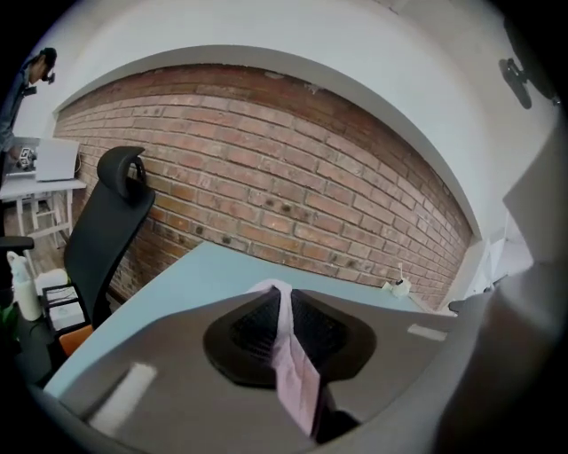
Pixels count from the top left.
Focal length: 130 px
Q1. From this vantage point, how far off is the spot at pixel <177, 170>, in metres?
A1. 0.40m

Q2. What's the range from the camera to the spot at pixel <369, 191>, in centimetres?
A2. 46cm

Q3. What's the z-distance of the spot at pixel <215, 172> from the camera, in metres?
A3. 0.41m

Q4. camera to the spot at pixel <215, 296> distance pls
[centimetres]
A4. 25cm

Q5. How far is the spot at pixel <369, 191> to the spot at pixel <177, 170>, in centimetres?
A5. 73cm

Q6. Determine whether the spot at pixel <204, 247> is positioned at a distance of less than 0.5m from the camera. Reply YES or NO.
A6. YES

